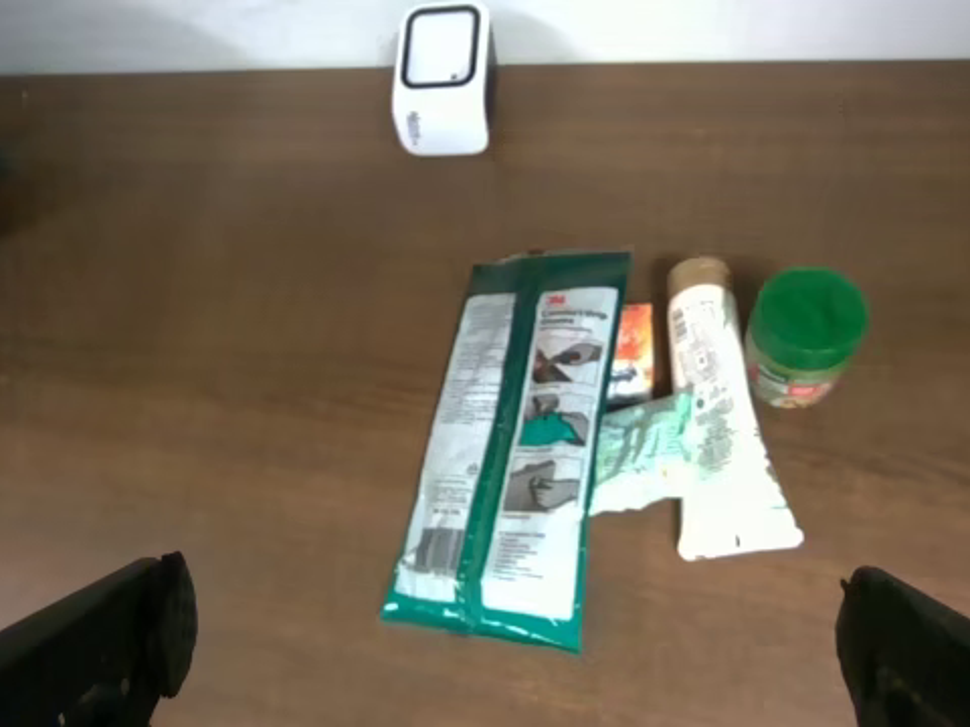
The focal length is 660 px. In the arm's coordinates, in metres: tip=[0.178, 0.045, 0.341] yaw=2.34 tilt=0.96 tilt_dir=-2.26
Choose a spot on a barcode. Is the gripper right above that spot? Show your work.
Barcode: at (441, 548)
Spot straight below the gripper: (594, 708)
Offset right in the image: about -0.095 m
Offset up in the image: about 0.093 m
Image right, in the arm's axes = (cos(yaw), sin(yaw)) = (cos(2.34), sin(2.34)) = (-0.696, 0.718)
Image up, in the arm's axes = (-sin(yaw), cos(yaw)) = (-0.718, -0.696)
Move = offset right * image right + offset up * image up = -0.095 * (-0.696, 0.718) + 0.093 * (-0.718, -0.696) = (-0.001, -0.133) m
New position = tip + move = (0.178, 0.045) + (-0.001, -0.133) = (0.177, -0.088) m
Distance to move = sqrt((-0.001)^2 + (-0.133)^2) = 0.133 m
Lined up (within 0.02 m)? 0.133 >= 0.02, so no
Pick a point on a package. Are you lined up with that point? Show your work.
Package: at (516, 455)
Spot straight below the gripper: (594, 708)
Offset right in the image: about -0.044 m
Offset up in the image: about 0.153 m
Image right, in the arm's axes = (cos(yaw), sin(yaw)) = (cos(2.34), sin(2.34)) = (-0.696, 0.718)
Image up, in the arm's axes = (-sin(yaw), cos(yaw)) = (-0.718, -0.696)
Move = offset right * image right + offset up * image up = -0.044 * (-0.696, 0.718) + 0.153 * (-0.718, -0.696) = (-0.079, -0.138) m
New position = tip + move = (0.178, 0.045) + (-0.079, -0.138) = (0.099, -0.093) m
Distance to move = sqrt((-0.079)^2 + (-0.138)^2) = 0.159 m
Lined up (within 0.02 m)? 0.159 >= 0.02, so no
